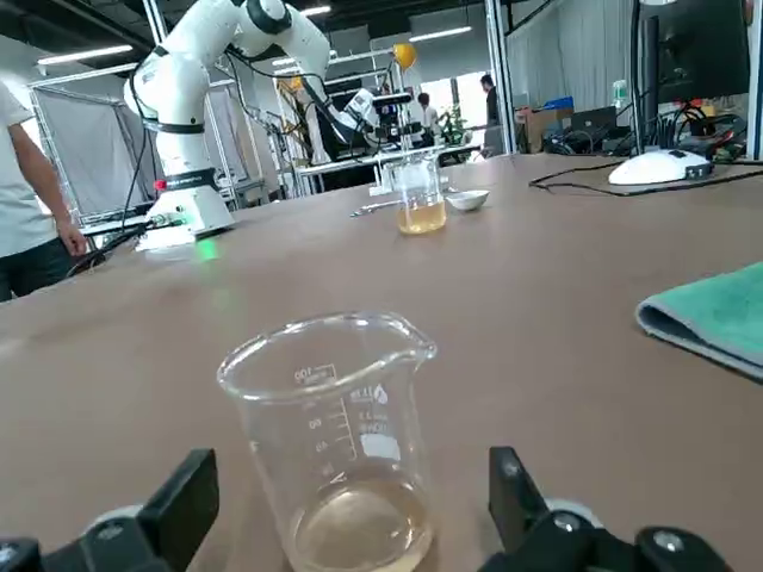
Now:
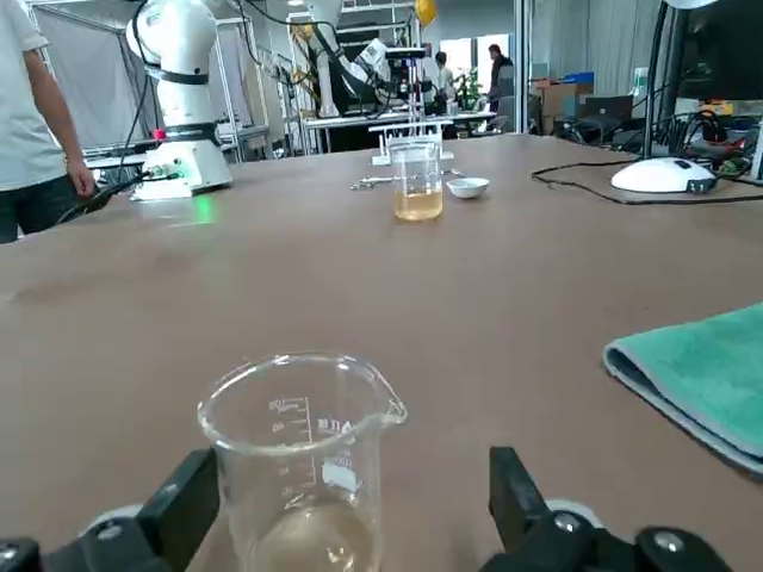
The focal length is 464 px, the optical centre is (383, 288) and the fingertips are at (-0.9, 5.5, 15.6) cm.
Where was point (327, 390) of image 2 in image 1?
[352, 353]
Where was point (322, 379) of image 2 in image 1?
[344, 343]
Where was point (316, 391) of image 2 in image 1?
[341, 356]
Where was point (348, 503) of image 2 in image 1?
[393, 472]
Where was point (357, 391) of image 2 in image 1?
[383, 345]
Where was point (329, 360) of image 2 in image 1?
[346, 320]
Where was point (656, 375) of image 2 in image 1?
[697, 325]
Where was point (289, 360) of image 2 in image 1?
[303, 327]
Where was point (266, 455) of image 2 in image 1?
[296, 397]
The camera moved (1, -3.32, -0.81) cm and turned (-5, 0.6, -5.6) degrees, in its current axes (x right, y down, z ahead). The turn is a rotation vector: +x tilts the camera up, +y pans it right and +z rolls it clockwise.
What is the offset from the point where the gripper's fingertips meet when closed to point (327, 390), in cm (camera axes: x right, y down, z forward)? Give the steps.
Match in image 1: (352, 353)
Lens distortion: small
With the camera's turn undone = (352, 353) rotated by (5, -0.6, 5.6) degrees = (343, 309)
Shift in y = 309 - 390 = -81 px
Pixels from centre = 309 - 288 = 21 px
Depth = (focal length * move down - pixels from centre * move ahead) / shift = (464 * (-3.32) - 21 * (-0.81)) / (-81) = (-1540.48 - (-17.01)) / (-81) = -1523.47 / (-81) = 18.8 cm
Right of the camera = (x - centre x) * depth / focal length = (327 - 383) * 18.8 / 464 = -2.3 cm
Down from the camera = (y - centre y) * depth / focal length = (390 - 288) * 18.8 / 464 = 4.1 cm
From the fingertips = (right, down, depth) - fingertips = (-2.3, 4.1, 18.8) - (-0.9, 5.5, 15.6) = (-1.4, -1.4, 3.2) cm
Would closing now pinch that exact spot? no
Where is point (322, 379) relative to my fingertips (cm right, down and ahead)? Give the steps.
Match in image 1: (344, 343)
Lens distortion: small
With the camera's turn undone = (344, 343) rotated by (5, -0.6, 5.6) degrees = (336, 298)
Shift in y = 298 - 379 = -81 px
Pixels from centre = 298 - 288 = 10 px
Depth = (focal length * move down - pixels from centre * move ahead) / shift = (464 * (-3.32) - 10 * (-0.81)) / (-81) = (-1540.48 - (-8.1)) / (-81) = -1532.38 / (-81) = 18.9 cm
Right of the camera = (x - centre x) * depth / focal length = (322 - 383) * 18.9 / 464 = -2.5 cm
Down from the camera = (y - centre y) * depth / focal length = (379 - 288) * 18.9 / 464 = 3.7 cm
From the fingertips = (right, down, depth) - fingertips = (-2.5, 3.7, 18.9) - (-0.9, 5.5, 15.6) = (-1.6, -1.8, 3.3) cm
Would closing now pinch that exact spot? no
